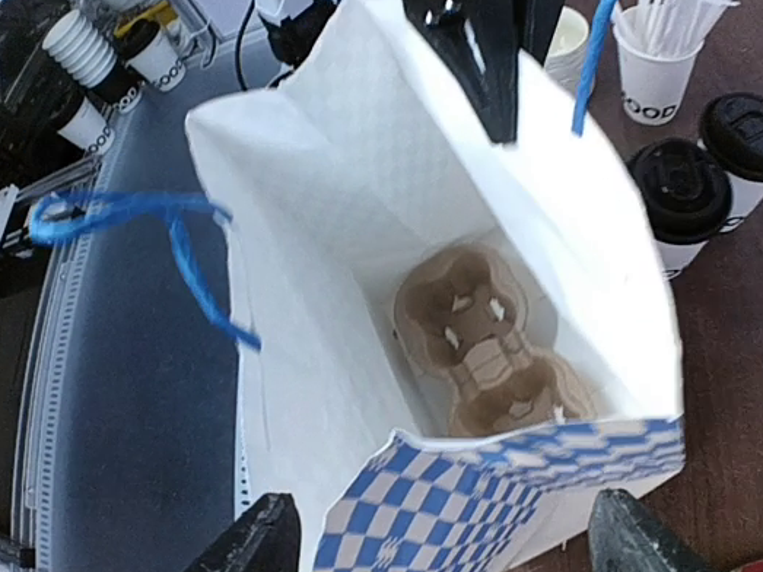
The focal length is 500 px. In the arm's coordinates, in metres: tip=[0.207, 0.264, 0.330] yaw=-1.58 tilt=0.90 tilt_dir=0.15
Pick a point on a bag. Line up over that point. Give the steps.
Bag: at (356, 123)
Going straight down, the gripper lands at: (525, 497)
Gap right in the picture ~ -0.068 m
Gap up in the picture ~ 0.204 m
Picture right, in the arm's axes = (cos(yaw), sin(yaw)) = (cos(-1.58), sin(-1.58)) = (-0.009, -1.000)
Picture up, in the arm's axes = (-sin(yaw), cos(yaw)) = (1.000, -0.009)
Move = gap right * picture right + gap up * picture up = -0.068 * (-0.009, -1.000) + 0.204 * (1.000, -0.009) = (0.205, 0.066) m
Goal = tip + move = (0.207, 0.264) + (0.205, 0.066) = (0.412, 0.330) m
Length of the move = sqrt(0.205**2 + 0.066**2) = 0.215 m
Lined up already (within 0.02 m)? 0.215 >= 0.02, so no
